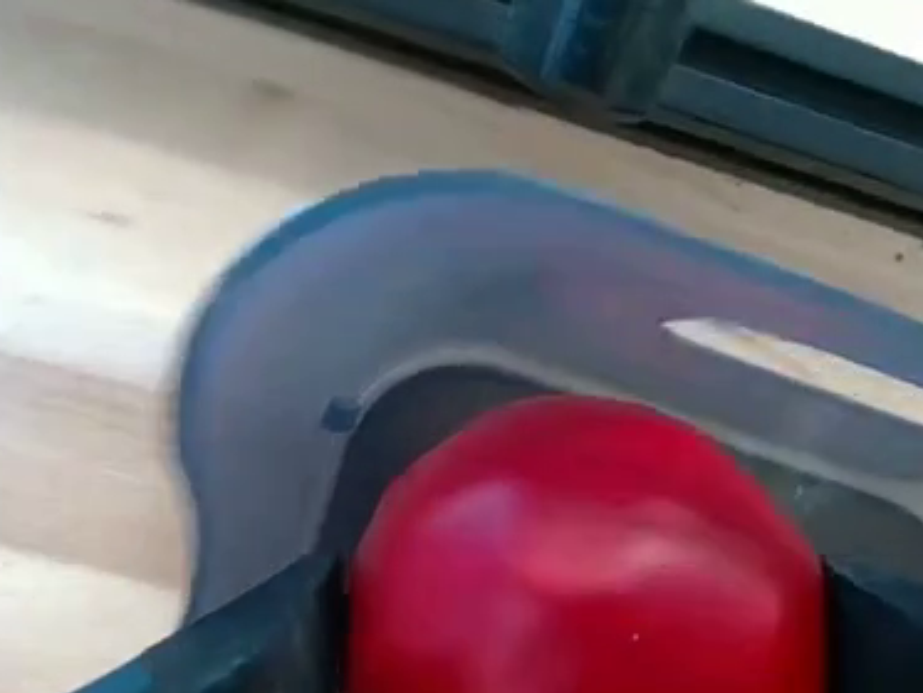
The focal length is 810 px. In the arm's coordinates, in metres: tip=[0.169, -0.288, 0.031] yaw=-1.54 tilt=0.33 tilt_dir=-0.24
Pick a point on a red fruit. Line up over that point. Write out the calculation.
Red fruit: at (582, 689)
Spot straight below the gripper: (590, 584)
Offset right in the image: about -0.005 m
Offset up in the image: about -0.006 m
Image right, in the arm's axes = (cos(yaw), sin(yaw)) = (cos(-1.54), sin(-1.54)) = (0.031, -1.000)
Image up, in the arm's axes = (-sin(yaw), cos(yaw)) = (1.000, 0.031)
Move = offset right * image right + offset up * image up = -0.005 * (0.031, -1.000) + (-0.006) * (1.000, 0.031) = (-0.006, 0.005) m
Goal = tip + move = (0.169, -0.288) + (-0.006, 0.005) = (0.163, -0.283) m
Length of the move = sqrt((-0.006)^2 + 0.005^2) = 0.008 m
Lined up before the move (within 0.02 m)? 0.008 < 0.02, so yes
